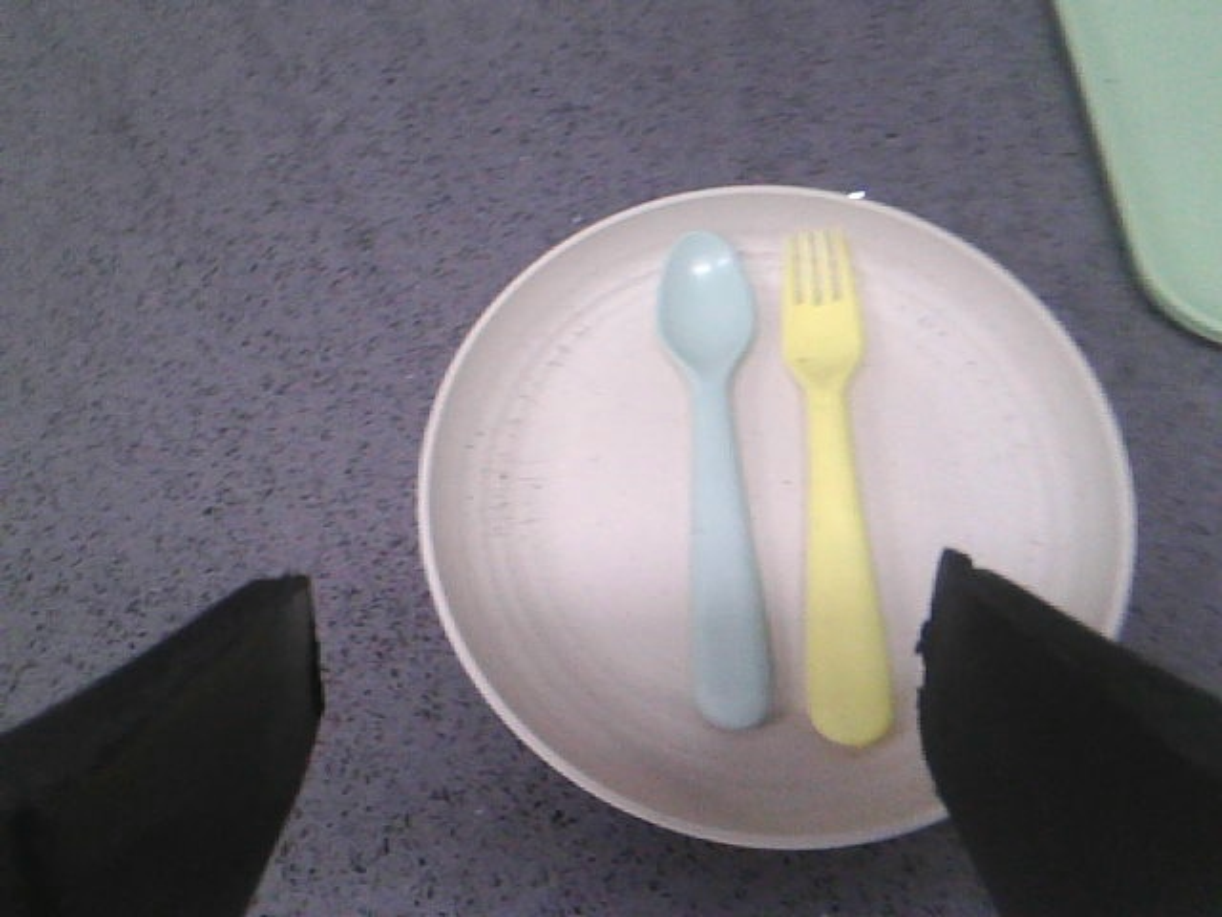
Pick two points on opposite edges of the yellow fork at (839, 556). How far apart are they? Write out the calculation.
Physical size ≈ 16.2 cm
Edge pixels: (817, 231), (853, 745)
Size in the image = √((853 - 817)² + (745 - 231)²) = 515 px
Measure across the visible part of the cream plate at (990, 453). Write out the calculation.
Physical size ≈ 19.6 cm
Edge pixels: (537, 752), (994, 264)
Size in the image = √((994 - 537)² + (752 - 264)²) = 669 px
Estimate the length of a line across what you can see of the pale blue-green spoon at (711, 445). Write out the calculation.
Physical size ≈ 16.0 cm
Edge pixels: (701, 231), (725, 726)
Size in the image = √((725 - 701)² + (726 - 231)²) = 496 px
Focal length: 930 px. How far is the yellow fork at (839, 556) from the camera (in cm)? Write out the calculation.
Depth = focal length · physical size / size in the image = 930 · 16.2 / 515 = 29.3 cm
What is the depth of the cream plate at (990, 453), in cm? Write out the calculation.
Depth = focal length · physical size / size in the image = 930 · 19.6 / 669 = 27.2 cm
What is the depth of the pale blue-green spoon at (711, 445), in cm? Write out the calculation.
Depth = focal length · physical size / size in the image = 930 · 16.0 / 496 = 30.0 cm
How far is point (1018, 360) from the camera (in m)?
0.287
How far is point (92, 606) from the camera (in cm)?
30.6
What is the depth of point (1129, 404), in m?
0.292
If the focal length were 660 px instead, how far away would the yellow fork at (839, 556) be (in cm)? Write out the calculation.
Depth = focal length · physical size / size in the image = 660 · 16.2 / 515 = 20.8 cm
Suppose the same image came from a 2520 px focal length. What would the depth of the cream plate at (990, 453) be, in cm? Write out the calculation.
Depth = focal length · physical size / size in the image = 2520 · 19.6 / 669 = 73.8 cm
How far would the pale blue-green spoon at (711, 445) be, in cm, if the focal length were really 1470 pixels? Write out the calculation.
Depth = focal length · physical size / size in the image = 1470 · 16.0 / 496 = 47.4 cm
